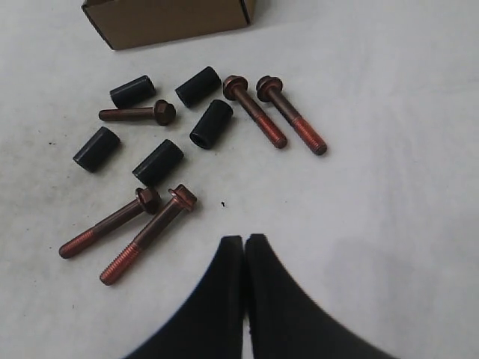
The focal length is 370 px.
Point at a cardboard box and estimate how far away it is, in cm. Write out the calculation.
Location: (127, 24)
Edge pixels: (93, 25), (247, 25)
Size in the image = 247 - 93 = 154 px
Real size ≈ 14.7 cm
Distance = focal length * real size / size in the image = 370 * 14.7 / 154 = 35.3 cm
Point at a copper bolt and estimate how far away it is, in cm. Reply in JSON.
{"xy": [162, 112], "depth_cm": 27.4}
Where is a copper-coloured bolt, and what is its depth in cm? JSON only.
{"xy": [268, 87], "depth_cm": 26.0}
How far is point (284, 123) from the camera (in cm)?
25.0
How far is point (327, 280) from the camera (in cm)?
18.1
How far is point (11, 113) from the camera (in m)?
0.356
